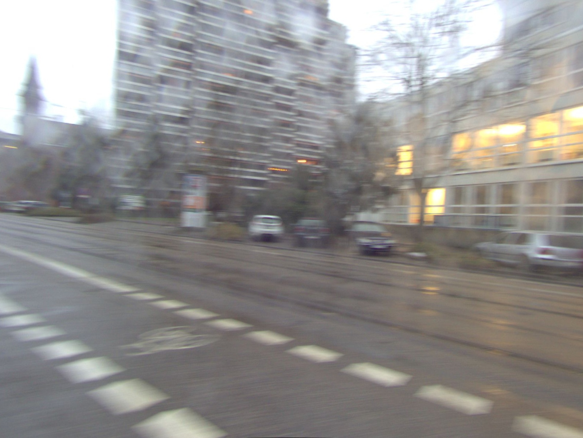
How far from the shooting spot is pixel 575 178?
69.4 ft

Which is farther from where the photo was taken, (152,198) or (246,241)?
(152,198)

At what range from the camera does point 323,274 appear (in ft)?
28.2

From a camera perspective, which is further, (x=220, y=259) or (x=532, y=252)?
(x=532, y=252)

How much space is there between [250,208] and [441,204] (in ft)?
47.6

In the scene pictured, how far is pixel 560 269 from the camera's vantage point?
1184 cm

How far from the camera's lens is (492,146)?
23.3m

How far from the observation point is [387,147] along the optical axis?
2028 cm

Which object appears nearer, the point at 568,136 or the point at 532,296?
the point at 532,296

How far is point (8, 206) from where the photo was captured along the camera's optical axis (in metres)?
49.6

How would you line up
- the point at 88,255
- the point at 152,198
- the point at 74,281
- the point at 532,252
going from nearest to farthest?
the point at 74,281 → the point at 88,255 → the point at 532,252 → the point at 152,198

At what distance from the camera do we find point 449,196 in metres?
26.3

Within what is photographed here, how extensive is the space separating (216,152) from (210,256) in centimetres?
1477

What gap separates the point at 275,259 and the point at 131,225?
19.1 meters

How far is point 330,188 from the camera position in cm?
2253

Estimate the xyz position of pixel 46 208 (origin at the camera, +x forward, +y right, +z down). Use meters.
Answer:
(41.17, -28.13, -1.13)

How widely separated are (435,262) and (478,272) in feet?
5.60

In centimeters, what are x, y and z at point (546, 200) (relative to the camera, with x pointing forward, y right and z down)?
(2019, 1434, -100)

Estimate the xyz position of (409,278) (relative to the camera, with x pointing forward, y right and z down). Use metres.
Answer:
(8.69, 2.86, 1.38)

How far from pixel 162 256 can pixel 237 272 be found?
3.08 metres

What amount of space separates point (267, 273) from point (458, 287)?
4239 millimetres

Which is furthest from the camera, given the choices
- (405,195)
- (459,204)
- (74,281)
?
(405,195)

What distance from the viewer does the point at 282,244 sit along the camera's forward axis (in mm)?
17248
